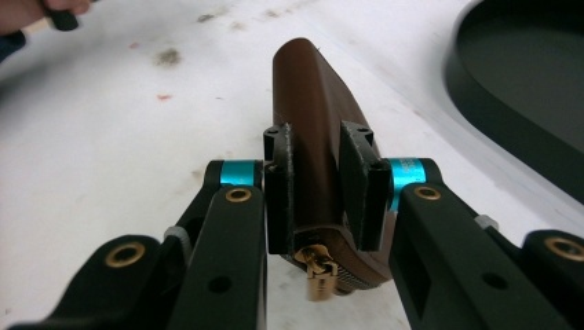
> Give a pixel on the wallet, and its distance along the optical axis in centimeters. Not visible? Then just say "N/A".
(310,88), 14.9 centimeters
> Compute the depth of pixel (310,81) in camera coordinates.
~15.3 centimeters
> Work out how far pixel (252,211) is from pixel (424,206).
~4.1 centimeters
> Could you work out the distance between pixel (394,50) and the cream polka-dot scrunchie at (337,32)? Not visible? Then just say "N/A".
N/A
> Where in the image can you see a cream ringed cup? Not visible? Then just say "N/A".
N/A
